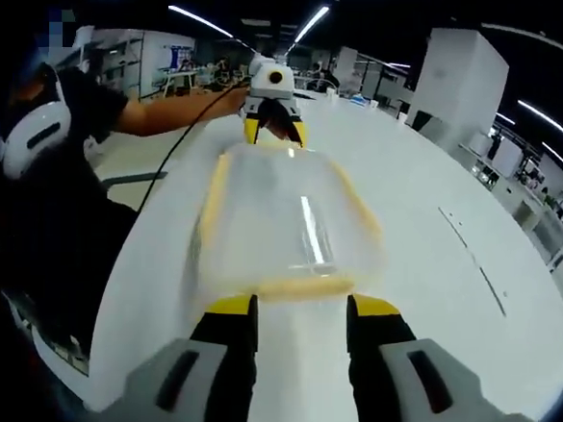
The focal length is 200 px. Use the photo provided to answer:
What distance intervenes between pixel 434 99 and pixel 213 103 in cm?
324.2

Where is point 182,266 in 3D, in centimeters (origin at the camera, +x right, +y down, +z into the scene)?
(-10.9, 6.0, 19.7)

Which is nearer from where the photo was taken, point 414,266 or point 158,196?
point 414,266

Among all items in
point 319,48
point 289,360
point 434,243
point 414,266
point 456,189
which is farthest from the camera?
point 319,48

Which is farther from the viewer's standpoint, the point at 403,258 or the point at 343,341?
the point at 403,258

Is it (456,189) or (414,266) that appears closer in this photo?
(414,266)

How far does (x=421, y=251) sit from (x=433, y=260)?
0.086 feet

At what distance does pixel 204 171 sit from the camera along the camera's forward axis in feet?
1.126

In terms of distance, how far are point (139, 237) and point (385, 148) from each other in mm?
712

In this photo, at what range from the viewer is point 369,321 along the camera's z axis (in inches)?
3.09

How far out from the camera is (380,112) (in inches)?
55.44

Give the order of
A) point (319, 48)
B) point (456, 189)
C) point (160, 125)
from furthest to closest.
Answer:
point (319, 48), point (456, 189), point (160, 125)

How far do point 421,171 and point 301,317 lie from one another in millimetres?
578

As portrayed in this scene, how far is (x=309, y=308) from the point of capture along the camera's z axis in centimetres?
18.1

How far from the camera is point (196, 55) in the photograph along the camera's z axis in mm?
4492

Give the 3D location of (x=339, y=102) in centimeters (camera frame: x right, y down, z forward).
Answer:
(41.7, -82.3, 132.8)

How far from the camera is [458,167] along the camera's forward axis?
27.88 inches

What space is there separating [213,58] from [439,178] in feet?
21.815

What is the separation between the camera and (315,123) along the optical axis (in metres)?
0.687

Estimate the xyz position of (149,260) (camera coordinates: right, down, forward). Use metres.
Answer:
(-0.153, 0.057, 0.193)

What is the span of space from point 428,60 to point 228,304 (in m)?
3.876

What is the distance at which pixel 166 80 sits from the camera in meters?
4.451

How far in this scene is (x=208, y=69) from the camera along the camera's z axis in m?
4.513
